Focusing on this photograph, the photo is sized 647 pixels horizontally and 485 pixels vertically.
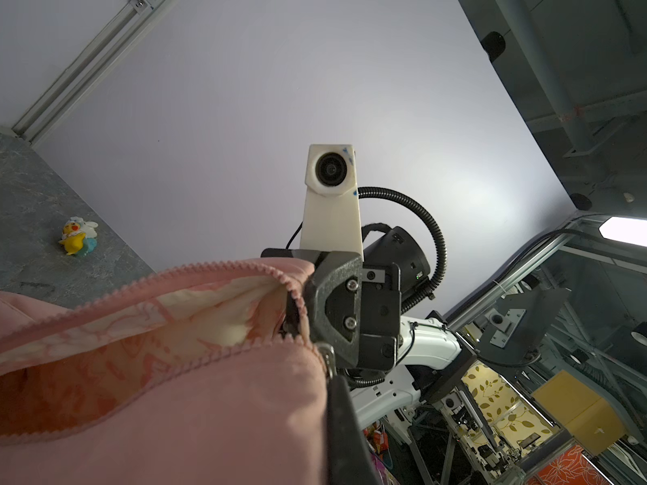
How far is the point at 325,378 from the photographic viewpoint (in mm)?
79

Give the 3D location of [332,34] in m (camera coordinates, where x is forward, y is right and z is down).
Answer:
(0.610, 0.020, -0.440)

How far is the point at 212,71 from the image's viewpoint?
60.2 cm

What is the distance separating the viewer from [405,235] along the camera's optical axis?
265 millimetres

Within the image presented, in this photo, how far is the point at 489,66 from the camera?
0.655 m

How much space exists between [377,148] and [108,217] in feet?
2.189

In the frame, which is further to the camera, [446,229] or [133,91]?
[446,229]

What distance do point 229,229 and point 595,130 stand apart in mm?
2631

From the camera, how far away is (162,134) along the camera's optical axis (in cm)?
61.8

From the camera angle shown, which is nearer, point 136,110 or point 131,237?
point 136,110

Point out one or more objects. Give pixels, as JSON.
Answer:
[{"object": "jacket", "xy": [177, 411]}]

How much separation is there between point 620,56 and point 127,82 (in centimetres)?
310.5

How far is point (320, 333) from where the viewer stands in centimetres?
12.0

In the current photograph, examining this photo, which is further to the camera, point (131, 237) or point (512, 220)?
point (512, 220)

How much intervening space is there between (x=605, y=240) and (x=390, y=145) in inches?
21.11

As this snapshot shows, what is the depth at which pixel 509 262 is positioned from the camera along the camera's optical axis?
77.6 cm

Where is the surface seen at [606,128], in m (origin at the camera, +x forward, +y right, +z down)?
(1.949, 1.999, -0.753)

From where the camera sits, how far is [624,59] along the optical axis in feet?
6.279
